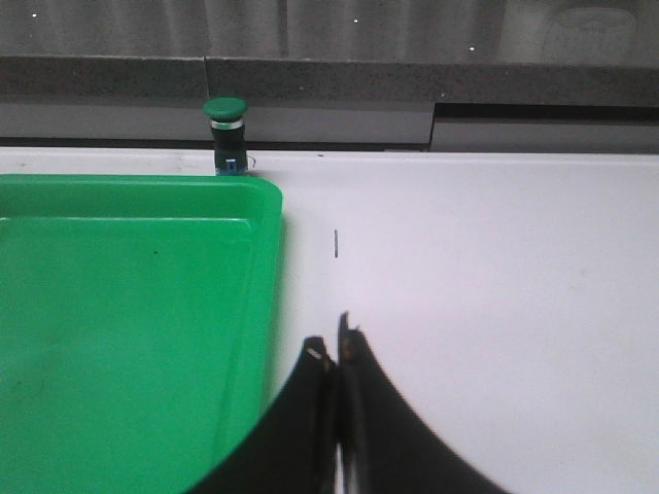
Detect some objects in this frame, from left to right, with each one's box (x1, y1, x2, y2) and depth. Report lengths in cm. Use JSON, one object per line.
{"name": "green plastic tray", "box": [0, 176, 282, 494], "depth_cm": 33.1}
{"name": "black jar with green lid", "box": [203, 98, 247, 175], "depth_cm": 43.4}

